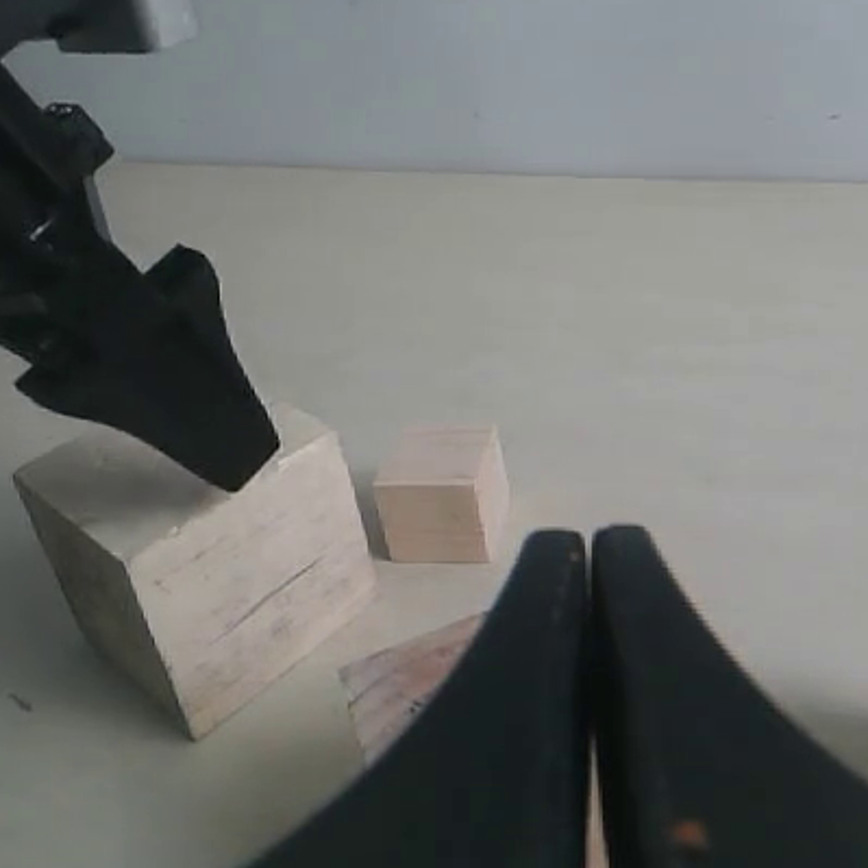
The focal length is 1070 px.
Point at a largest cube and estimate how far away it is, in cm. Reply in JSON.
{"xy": [199, 586], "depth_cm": 35.1}
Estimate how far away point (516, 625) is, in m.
0.094
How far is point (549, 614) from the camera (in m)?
0.095
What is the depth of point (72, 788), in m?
0.344
